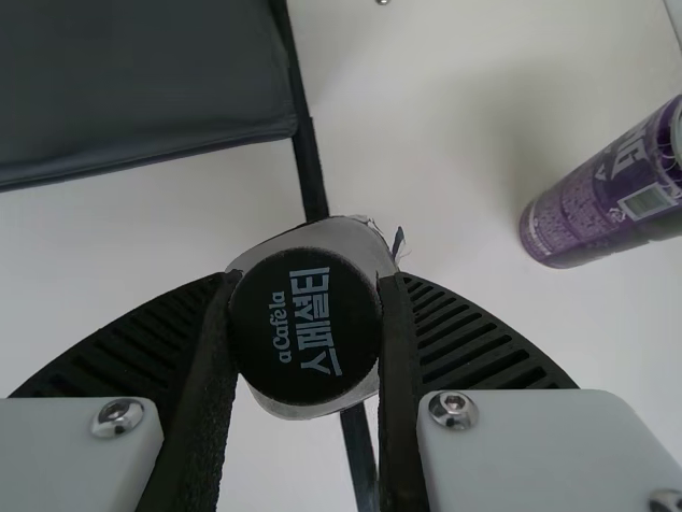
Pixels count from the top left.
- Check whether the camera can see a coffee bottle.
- Yep.
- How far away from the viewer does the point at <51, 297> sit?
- Roughly 31.3 cm.
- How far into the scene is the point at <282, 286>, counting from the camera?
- Roughly 9.8 cm.
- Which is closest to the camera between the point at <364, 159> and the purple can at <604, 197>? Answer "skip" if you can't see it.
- The purple can at <604, 197>.
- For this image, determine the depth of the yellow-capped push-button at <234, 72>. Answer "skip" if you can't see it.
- skip
